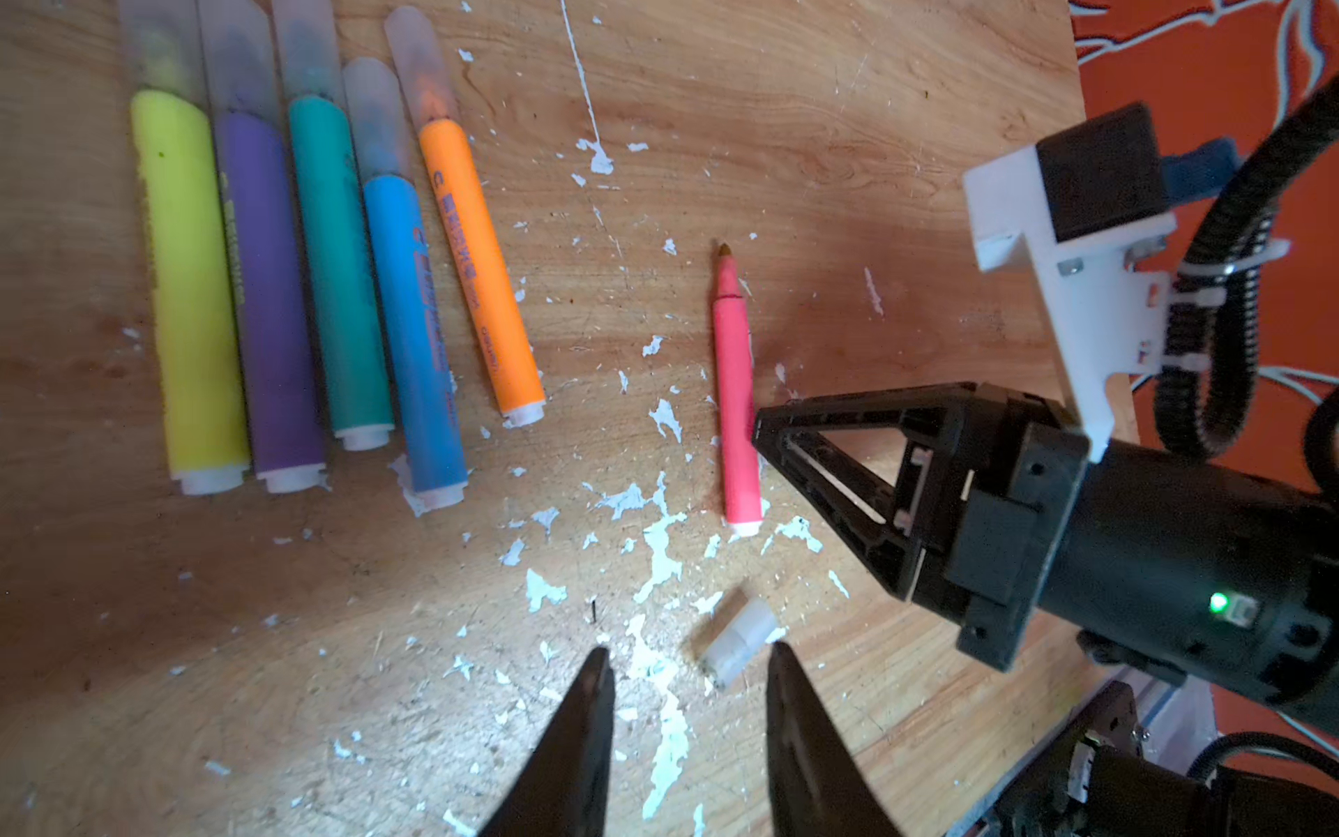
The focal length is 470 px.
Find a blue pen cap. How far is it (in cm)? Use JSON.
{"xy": [383, 141], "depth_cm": 15.0}
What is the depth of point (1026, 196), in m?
0.14
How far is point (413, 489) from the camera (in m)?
0.15
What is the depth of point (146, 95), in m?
0.12
